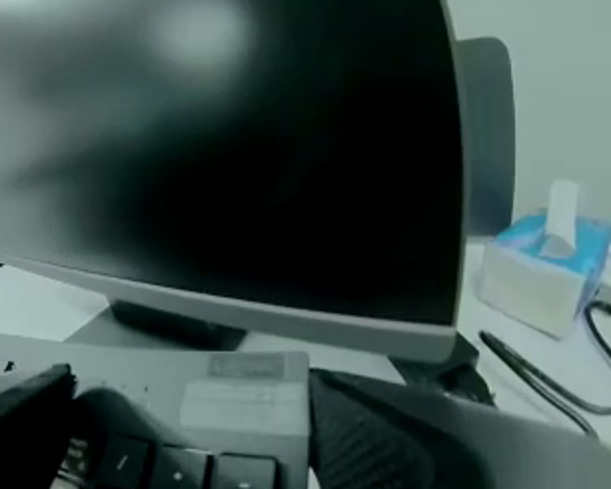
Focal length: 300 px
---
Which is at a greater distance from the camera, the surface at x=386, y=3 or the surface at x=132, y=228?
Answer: The surface at x=132, y=228
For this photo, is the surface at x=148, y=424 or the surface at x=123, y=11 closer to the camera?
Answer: The surface at x=148, y=424
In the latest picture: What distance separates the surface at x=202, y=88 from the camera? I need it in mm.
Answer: 107mm
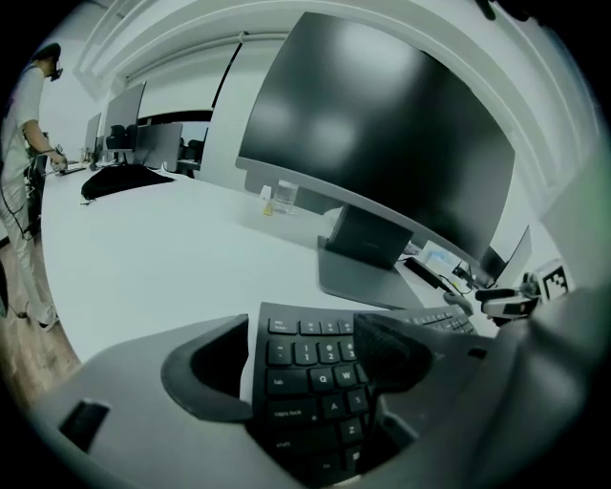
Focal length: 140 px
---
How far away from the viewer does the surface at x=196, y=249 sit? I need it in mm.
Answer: 179mm
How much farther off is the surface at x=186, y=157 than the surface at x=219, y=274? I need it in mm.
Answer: 1707mm
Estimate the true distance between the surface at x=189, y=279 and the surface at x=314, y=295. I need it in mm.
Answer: 150mm
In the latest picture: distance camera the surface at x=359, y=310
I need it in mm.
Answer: 173mm
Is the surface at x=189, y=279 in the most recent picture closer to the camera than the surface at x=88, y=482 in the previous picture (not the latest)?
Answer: No
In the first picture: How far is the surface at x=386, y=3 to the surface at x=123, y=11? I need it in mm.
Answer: 112mm
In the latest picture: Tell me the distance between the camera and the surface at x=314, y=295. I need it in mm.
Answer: 178mm
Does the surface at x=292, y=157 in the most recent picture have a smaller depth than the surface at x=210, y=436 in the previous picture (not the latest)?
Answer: No
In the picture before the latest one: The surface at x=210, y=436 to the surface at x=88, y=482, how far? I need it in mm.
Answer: 37mm
